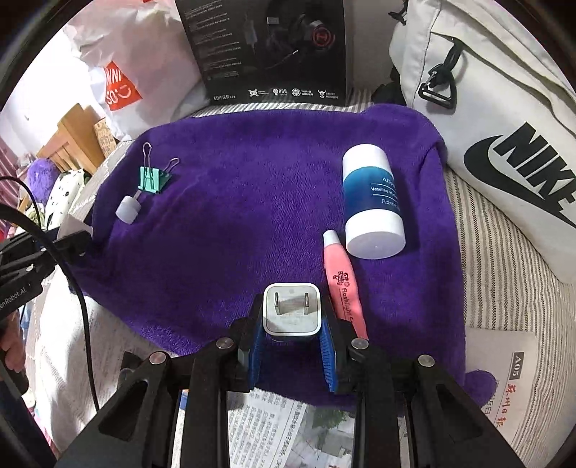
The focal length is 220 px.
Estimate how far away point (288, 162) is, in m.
0.188
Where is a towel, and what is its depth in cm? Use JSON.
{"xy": [251, 198], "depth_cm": 17.4}
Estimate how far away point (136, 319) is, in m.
0.136
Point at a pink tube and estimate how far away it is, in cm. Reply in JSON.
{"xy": [341, 277], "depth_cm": 12.3}
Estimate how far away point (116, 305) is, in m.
0.142
